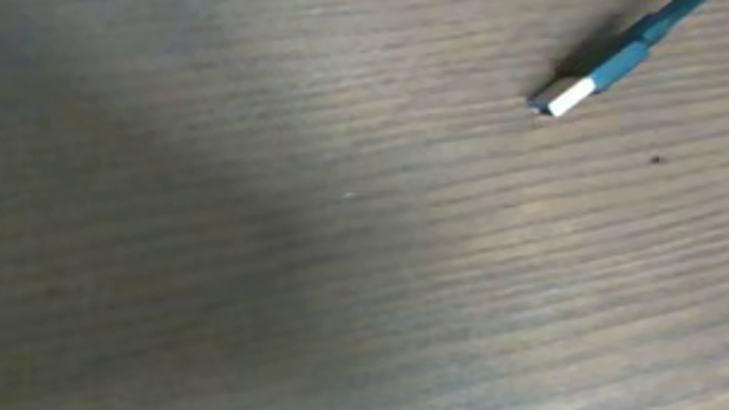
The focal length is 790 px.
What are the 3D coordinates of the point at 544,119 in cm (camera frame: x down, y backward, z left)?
(-2.3, -21.7, -4.9)

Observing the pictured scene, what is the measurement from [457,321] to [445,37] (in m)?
0.077

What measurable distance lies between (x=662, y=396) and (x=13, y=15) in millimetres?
189

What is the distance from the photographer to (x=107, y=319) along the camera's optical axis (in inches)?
6.85

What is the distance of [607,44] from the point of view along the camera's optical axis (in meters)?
0.226

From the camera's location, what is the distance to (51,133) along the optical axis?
182 millimetres

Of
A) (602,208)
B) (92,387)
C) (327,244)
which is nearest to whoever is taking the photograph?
(92,387)

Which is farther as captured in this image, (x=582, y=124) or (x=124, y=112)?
(x=582, y=124)

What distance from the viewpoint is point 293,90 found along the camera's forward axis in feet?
0.657

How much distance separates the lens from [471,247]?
20.1 cm

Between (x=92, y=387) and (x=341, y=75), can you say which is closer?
(x=92, y=387)

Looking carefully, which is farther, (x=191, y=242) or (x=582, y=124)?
(x=582, y=124)

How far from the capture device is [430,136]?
207 mm

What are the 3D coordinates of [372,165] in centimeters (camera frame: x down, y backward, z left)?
(-1.0, -20.1, -0.2)

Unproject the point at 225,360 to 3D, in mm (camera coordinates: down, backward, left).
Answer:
(36, -178, 32)

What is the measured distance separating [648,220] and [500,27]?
0.067 meters

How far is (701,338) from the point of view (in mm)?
212

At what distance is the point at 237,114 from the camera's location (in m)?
0.195

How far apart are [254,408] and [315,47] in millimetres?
93

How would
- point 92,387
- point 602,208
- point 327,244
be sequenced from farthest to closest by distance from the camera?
1. point 602,208
2. point 327,244
3. point 92,387

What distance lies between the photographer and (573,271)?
20.7 cm

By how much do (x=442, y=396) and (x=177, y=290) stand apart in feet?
0.225
